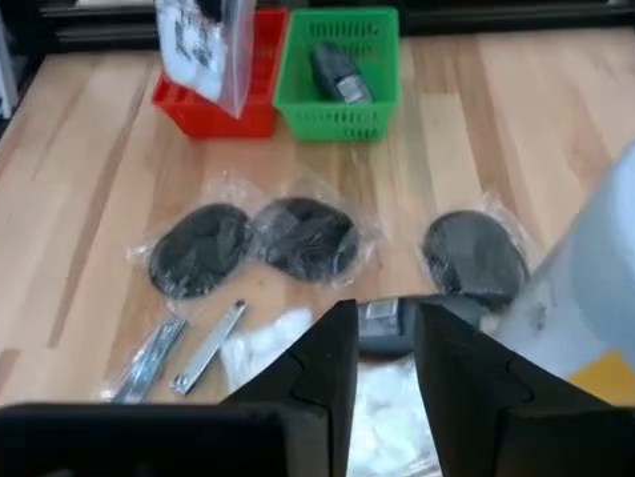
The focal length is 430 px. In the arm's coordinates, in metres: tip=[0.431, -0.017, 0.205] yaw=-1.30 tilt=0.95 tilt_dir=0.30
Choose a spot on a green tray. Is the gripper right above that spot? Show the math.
Green tray: at (334, 123)
Going straight down, the gripper lands at: (374, 442)
Offset right in the picture: about -0.030 m
Offset up in the picture: about 0.273 m
Picture right, in the arm's axes = (cos(yaw), sin(yaw)) = (cos(-1.30), sin(-1.30)) = (0.267, -0.964)
Picture up, in the arm's axes = (-sin(yaw), cos(yaw)) = (0.964, 0.267)
Move = offset right * picture right + offset up * picture up = -0.030 * (0.267, -0.964) + 0.273 * (0.964, 0.267) = (0.255, 0.102) m
Target = tip + move = (0.431, -0.017) + (0.255, 0.102) = (0.686, 0.085) m
Length of the move = sqrt(0.255^2 + 0.102^2) = 0.275 m
Lined up (within 0.02 m)? 0.275 >= 0.02, so no
